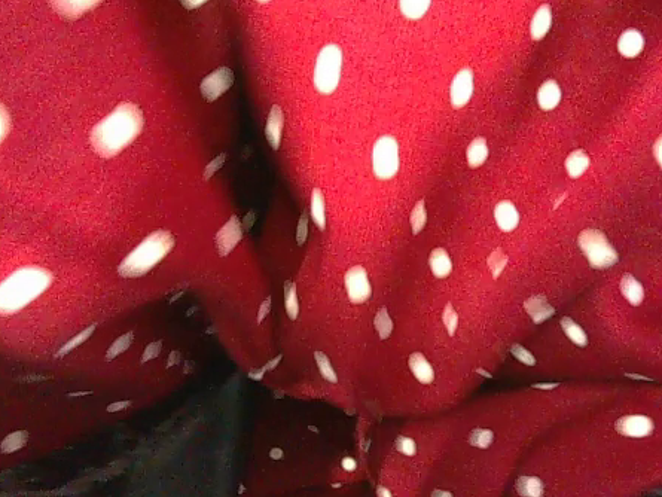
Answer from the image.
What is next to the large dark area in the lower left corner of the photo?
The polka-dot fabric
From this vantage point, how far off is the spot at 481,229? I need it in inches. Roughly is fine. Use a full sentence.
The distance from the camera to the spot at 481,229 is 3 inches.
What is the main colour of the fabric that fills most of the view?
Red
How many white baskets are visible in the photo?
None
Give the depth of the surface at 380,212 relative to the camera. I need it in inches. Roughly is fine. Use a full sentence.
Along the camera's viewing axis, the surface at 380,212 is 3 inches out.
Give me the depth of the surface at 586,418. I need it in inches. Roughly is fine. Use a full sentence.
From where the picture was taken, the surface at 586,418 is about 3 inches away.
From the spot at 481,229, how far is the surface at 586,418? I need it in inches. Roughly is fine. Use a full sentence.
The direct distance between the spot at 481,229 and the surface at 586,418 works out to 1 inch.
